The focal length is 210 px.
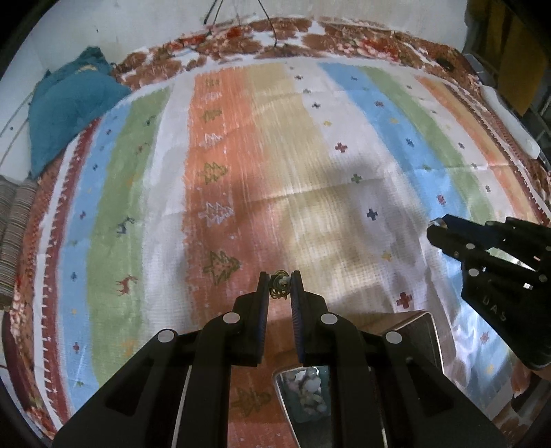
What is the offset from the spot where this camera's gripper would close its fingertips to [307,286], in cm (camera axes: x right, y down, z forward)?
(2.9, 2.7, 8.5)

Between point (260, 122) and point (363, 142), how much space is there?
0.17 metres

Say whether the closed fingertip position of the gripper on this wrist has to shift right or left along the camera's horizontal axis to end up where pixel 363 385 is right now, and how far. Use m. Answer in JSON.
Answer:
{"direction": "right", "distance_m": 0.025}

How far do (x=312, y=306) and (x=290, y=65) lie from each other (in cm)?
54.7

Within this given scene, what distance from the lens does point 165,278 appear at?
0.702ft

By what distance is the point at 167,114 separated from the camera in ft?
1.11

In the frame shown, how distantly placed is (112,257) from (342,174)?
342mm

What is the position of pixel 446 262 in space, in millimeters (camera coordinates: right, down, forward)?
(226, 47, 219)

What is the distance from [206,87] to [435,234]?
488mm

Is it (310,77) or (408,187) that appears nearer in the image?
(408,187)

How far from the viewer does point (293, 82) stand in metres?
0.38

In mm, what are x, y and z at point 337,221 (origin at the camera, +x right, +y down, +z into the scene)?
(69, -7, 248)

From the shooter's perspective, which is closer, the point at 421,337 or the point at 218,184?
the point at 421,337

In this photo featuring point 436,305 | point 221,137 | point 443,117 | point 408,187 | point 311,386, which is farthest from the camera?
point 443,117

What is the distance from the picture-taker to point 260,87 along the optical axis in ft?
1.20

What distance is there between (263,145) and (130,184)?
22.3 cm

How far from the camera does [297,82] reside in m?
0.38

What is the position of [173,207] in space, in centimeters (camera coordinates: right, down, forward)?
(-13.8, -2.6, 25.3)

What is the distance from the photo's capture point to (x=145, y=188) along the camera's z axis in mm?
268

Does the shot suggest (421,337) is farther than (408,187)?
No

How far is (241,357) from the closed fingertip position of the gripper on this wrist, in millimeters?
67

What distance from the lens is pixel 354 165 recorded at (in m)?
0.28

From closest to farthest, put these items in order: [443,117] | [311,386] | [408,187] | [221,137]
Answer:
[311,386]
[408,187]
[221,137]
[443,117]

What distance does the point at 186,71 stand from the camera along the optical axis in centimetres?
42.3

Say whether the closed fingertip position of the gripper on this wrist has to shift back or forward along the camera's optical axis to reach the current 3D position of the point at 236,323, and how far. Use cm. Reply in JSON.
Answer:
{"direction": "back", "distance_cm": 5.5}

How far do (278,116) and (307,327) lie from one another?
337mm

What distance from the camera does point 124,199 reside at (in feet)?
0.86
